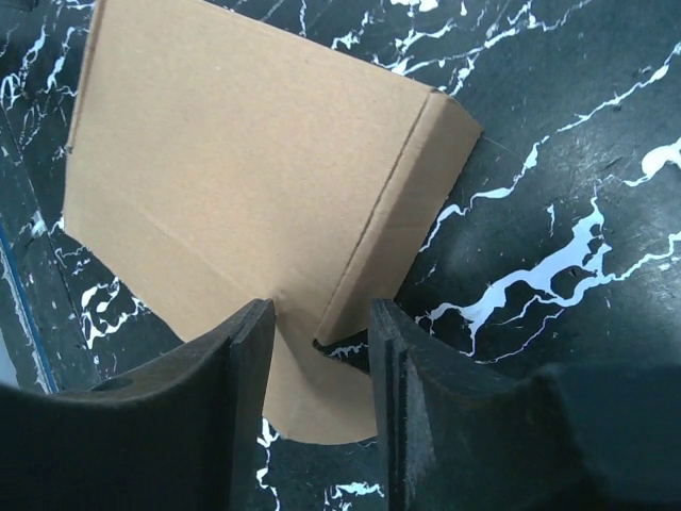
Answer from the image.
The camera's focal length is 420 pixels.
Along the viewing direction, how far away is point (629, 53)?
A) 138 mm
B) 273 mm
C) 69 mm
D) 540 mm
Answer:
A
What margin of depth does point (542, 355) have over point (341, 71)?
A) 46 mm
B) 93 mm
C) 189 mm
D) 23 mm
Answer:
D
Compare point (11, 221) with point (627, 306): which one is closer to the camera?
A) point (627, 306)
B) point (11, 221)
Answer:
A
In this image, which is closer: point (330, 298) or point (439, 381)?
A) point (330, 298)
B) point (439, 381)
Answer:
B
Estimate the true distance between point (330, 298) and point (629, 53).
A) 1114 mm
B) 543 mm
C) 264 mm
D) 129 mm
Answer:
D
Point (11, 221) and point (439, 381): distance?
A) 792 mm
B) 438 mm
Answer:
B
